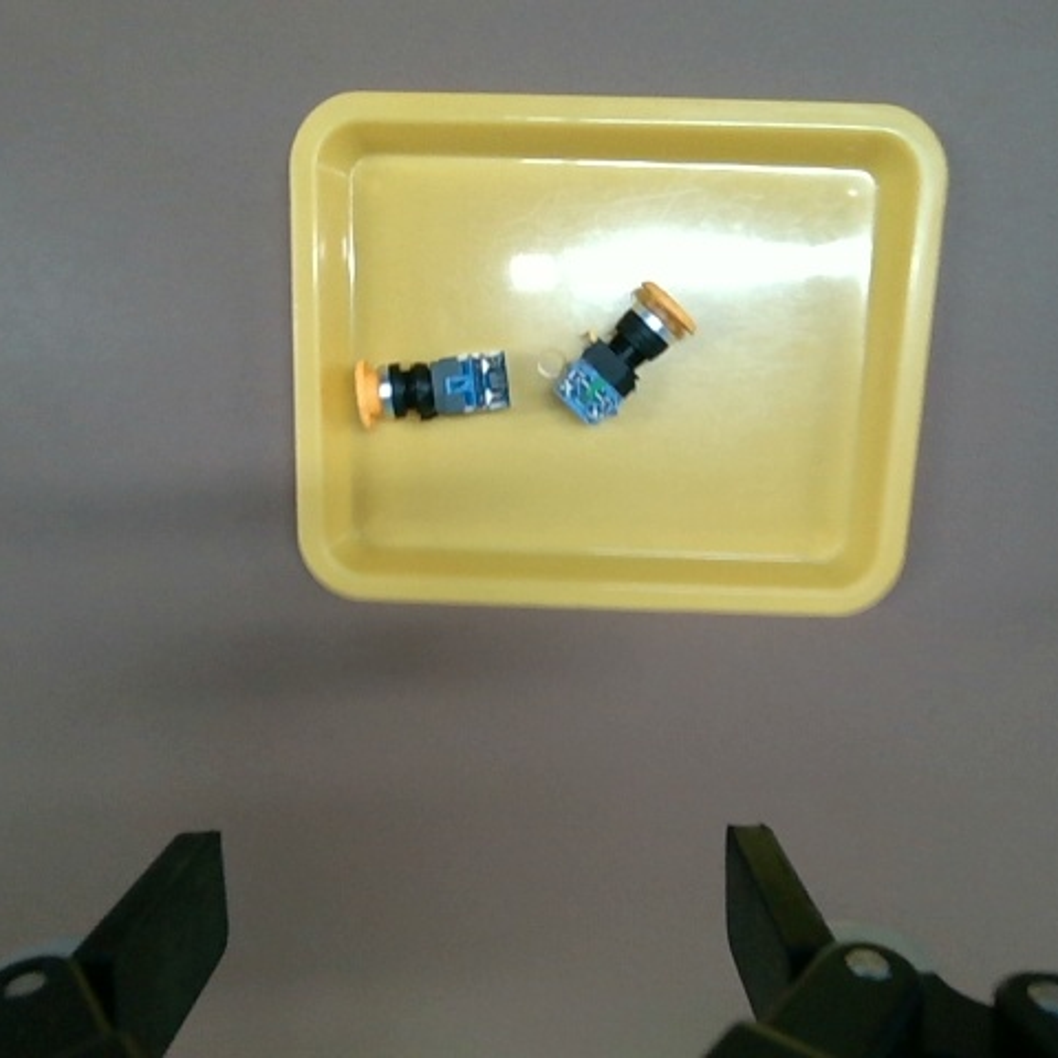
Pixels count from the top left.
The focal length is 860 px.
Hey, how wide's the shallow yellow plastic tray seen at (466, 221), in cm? 33.2 cm
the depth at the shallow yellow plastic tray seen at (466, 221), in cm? 46.2 cm
